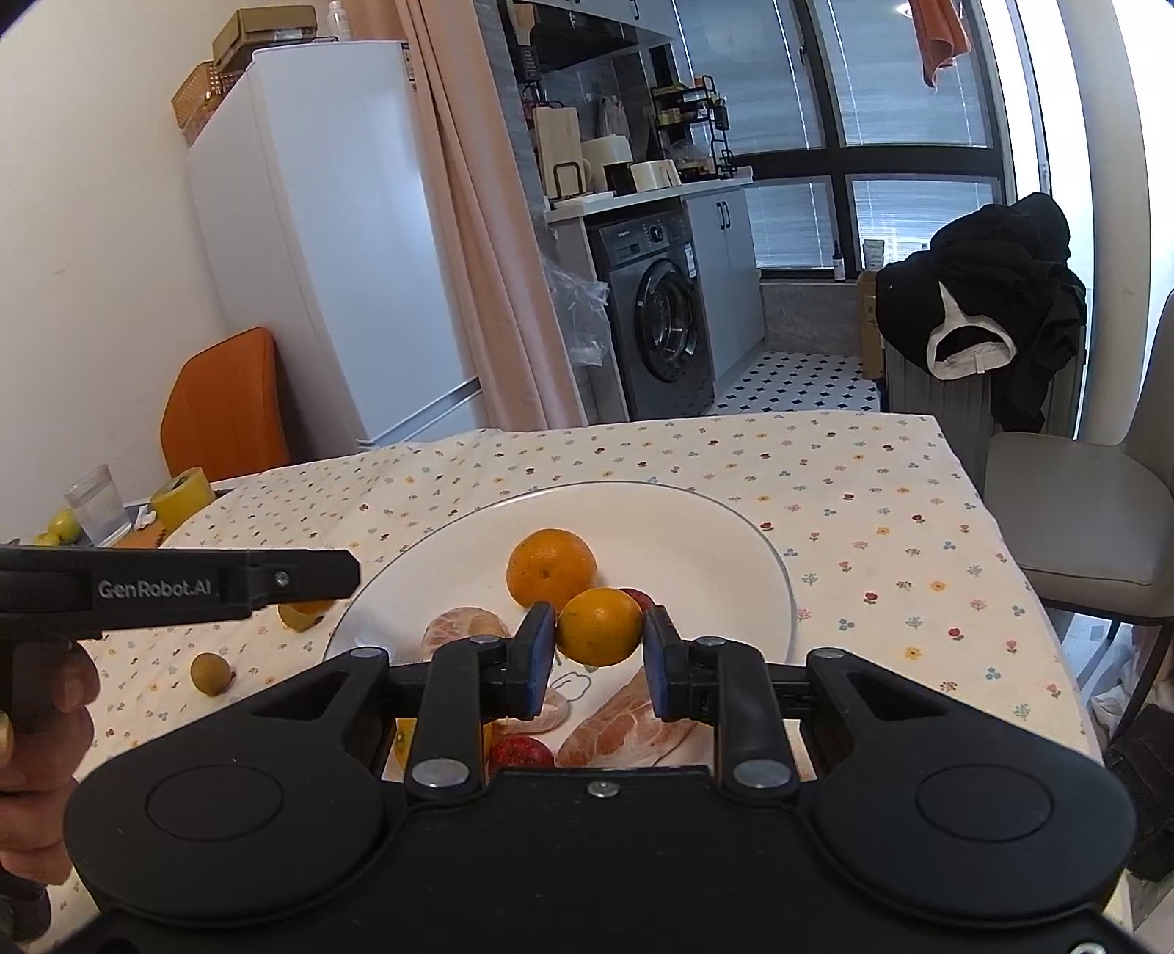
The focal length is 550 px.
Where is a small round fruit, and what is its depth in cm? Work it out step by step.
Location: (601, 624)
Edge pixels: (594, 665), (605, 587)
Size in the image = sqrt((605 - 594)^2 + (665 - 587)^2) = 79 px
Real size ≈ 2.0 cm
Distance = focal length * real size / size in the image = 550 * 2.0 / 79 = 13.9 cm
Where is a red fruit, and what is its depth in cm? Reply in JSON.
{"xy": [515, 750], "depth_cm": 17.6}
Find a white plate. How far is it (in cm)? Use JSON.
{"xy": [674, 544], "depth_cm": 26.4}
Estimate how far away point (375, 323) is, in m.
0.981
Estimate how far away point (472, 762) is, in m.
0.059
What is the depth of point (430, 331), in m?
1.095
